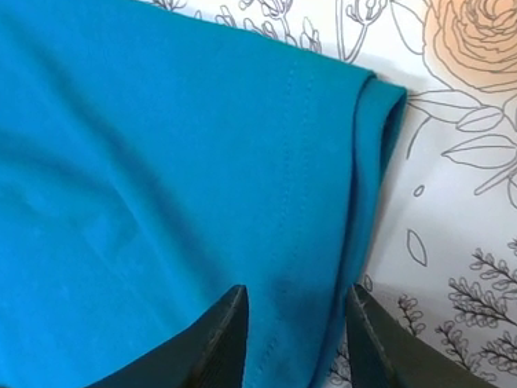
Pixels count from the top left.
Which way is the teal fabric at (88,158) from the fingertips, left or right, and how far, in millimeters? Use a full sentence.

Lining my fingers up with the teal fabric at (88,158) takes a sideways move of 77 millimeters left.

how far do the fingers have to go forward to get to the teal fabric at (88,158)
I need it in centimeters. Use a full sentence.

The approach depth from the fingertips to the teal fabric at (88,158) is about 6.4 centimeters.

